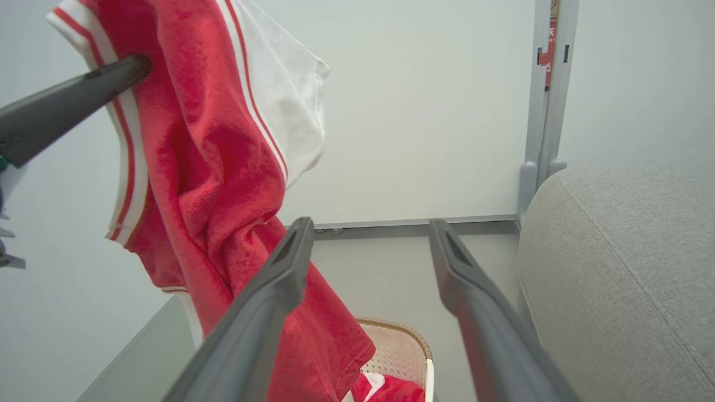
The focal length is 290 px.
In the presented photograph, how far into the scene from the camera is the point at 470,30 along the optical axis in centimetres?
62.7

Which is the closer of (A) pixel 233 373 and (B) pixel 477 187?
(A) pixel 233 373

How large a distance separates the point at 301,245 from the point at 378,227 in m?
0.945

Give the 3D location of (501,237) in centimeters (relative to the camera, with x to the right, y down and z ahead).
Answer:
(43.0, 10.9, 85.5)

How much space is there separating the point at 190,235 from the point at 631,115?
0.888 metres

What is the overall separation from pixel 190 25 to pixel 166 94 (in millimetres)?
40

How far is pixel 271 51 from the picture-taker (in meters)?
0.168

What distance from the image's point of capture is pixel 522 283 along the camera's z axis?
53.5cm

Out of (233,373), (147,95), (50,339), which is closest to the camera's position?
(233,373)

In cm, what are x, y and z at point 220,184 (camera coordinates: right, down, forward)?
(-7.3, -0.9, 15.5)

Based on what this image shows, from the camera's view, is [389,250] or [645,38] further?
[389,250]

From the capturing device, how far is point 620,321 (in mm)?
265

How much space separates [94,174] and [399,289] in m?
0.749

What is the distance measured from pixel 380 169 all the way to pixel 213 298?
702 mm

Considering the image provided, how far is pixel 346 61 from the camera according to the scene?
709mm

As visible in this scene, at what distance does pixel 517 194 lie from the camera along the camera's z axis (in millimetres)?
784

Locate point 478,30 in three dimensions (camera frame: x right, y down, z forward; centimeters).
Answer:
(26.4, -37.4, 62.2)

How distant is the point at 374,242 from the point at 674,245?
74.2 cm

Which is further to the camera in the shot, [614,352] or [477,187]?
[477,187]

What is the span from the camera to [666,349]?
218mm

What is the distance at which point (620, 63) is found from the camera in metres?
0.591

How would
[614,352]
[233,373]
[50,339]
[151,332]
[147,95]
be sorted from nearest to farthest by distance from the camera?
[233,373] < [147,95] < [614,352] < [50,339] < [151,332]

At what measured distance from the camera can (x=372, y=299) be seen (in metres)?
0.744
